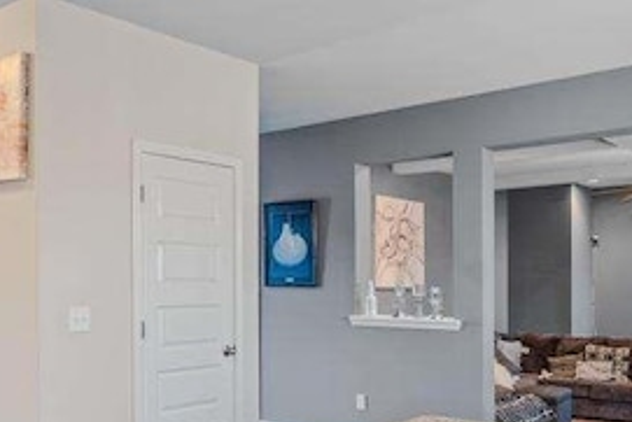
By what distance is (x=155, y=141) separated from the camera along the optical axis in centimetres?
417

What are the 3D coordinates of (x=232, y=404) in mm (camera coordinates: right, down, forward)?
(-505, 1162, 4485)

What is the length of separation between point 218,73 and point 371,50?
2.99 feet

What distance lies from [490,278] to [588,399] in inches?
113

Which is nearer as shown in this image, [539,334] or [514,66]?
[514,66]

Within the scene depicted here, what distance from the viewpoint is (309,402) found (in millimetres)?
6433

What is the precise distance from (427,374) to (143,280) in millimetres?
2628

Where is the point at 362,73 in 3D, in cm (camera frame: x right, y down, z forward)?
(29, -87, 517)

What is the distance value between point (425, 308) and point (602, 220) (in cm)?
500

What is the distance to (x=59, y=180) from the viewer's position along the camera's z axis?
3662 mm

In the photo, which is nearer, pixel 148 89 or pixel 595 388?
pixel 148 89

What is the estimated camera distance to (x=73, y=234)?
12.2 feet

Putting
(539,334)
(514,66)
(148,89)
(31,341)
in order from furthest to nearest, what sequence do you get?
(539,334), (514,66), (148,89), (31,341)

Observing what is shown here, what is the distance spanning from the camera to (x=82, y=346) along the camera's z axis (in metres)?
3.69

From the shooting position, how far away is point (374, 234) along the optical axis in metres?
6.83

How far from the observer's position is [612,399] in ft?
24.6

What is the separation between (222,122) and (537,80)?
7.17 feet

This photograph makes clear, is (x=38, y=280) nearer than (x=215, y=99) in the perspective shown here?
Yes

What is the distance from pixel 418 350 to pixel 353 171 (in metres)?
1.57

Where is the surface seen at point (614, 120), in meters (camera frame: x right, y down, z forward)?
(1.89, -0.55, 5.13)

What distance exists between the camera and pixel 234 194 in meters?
4.63

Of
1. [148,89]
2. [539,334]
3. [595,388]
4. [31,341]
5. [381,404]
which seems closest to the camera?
[31,341]

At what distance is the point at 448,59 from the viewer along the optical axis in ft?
16.1
